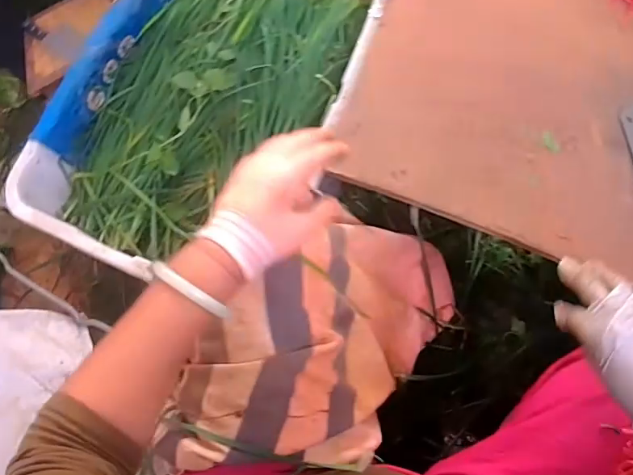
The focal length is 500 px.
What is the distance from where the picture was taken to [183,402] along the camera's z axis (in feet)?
1.512

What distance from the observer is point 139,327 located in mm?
343

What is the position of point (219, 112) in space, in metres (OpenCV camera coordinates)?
(-0.151, -0.203, 0.777)

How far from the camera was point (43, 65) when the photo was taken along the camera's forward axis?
88.5cm

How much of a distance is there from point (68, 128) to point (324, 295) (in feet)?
1.842

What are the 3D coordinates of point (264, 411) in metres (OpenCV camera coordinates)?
(-0.044, 0.162, 0.441)

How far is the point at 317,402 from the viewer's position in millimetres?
461

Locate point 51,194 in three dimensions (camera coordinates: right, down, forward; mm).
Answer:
(-440, -77, 744)

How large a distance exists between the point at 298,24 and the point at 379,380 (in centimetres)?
59.4

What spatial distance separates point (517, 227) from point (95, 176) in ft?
2.139

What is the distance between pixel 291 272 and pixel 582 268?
273 millimetres

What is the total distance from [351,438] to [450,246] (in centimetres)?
42.1

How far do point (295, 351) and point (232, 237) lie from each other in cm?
13.3

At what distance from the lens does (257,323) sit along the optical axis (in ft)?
1.465

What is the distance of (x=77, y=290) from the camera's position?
98.6cm

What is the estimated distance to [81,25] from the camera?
0.909m

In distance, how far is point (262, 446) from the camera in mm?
436

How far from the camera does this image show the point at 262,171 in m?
0.408
